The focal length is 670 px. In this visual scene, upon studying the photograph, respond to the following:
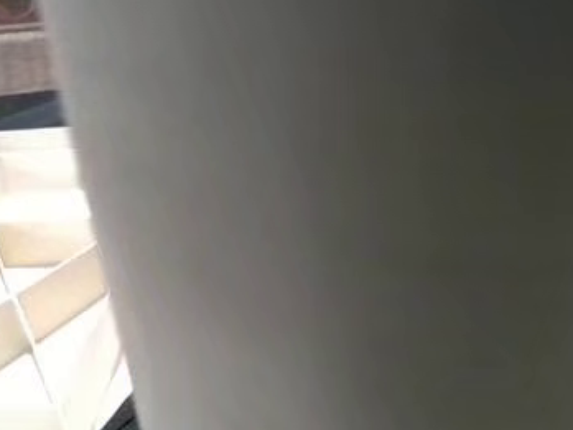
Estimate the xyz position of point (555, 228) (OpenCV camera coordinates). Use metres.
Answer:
(0.017, 0.001, 0.042)

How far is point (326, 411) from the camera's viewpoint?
5.0cm

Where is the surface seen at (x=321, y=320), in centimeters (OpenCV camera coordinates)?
(0.3, 0.7, 4.7)

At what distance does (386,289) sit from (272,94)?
0.049 ft

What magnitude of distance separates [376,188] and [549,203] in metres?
0.011

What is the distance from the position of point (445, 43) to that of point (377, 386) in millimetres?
25

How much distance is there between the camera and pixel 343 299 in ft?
0.151

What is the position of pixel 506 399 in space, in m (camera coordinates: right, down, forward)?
(0.016, 0.014, 0.048)

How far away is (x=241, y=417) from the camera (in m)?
0.054

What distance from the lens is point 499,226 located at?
4.2 cm

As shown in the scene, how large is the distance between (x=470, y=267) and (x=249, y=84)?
1.9 centimetres

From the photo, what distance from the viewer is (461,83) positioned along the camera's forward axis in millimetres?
39

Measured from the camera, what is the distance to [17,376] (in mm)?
294

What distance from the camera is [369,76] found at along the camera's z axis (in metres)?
0.040

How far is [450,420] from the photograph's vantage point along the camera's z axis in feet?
0.161

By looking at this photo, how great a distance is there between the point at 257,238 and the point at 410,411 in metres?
0.017

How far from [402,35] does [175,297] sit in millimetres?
26

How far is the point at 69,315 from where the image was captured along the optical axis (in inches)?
12.67
